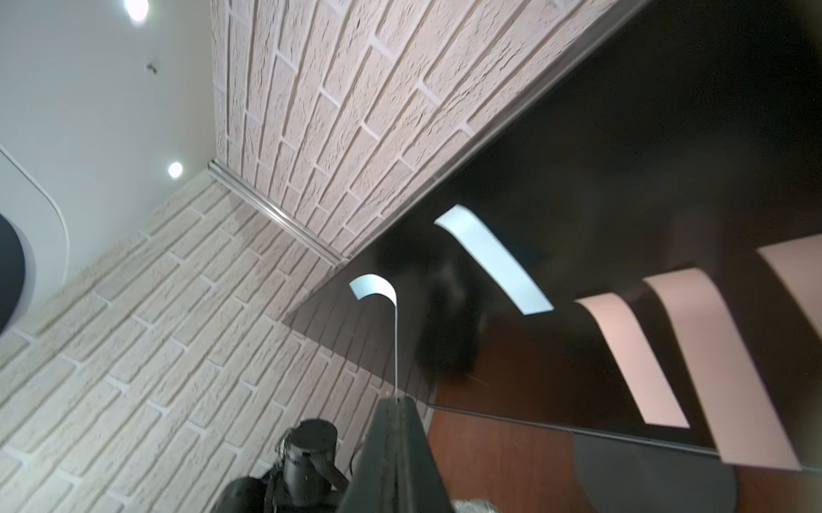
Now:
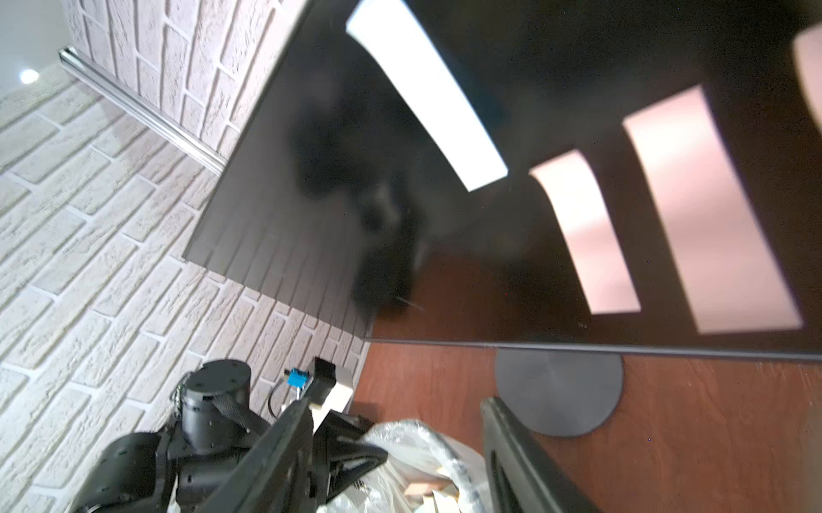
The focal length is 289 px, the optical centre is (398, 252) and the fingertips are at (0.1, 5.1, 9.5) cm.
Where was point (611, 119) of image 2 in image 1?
[637, 273]
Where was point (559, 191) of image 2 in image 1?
[603, 317]
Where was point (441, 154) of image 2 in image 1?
[497, 283]
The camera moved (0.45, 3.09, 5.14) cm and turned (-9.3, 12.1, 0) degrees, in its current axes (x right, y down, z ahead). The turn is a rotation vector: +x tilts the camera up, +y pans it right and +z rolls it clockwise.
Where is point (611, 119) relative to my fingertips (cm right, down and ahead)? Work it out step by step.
Same point in image 1: (637, 273)
Lens distortion: small, but non-square pixels can throw off triangulation
Estimated depth: about 10.4 cm
Right of the camera: about 7.7 cm
Down from the camera: about -4.5 cm
Offset = (right, down, depth) - fingertips = (7.7, -4.5, 10.4) - (0.1, 5.1, 9.5) = (7.6, -9.6, 0.9) cm
Between the fingers? no
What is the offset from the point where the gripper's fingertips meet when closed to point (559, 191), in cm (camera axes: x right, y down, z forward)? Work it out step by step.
Same point in image 1: (603, 317)
Lens distortion: small, but non-square pixels can throw off triangulation
Estimated depth: about 13.8 cm
Right of the camera: about 7.7 cm
Down from the camera: about -2.7 cm
Offset = (right, down, depth) - fingertips = (7.7, -2.7, 13.8) - (0.1, 5.1, 9.5) = (7.6, -7.8, 4.3) cm
Between the fingers? no
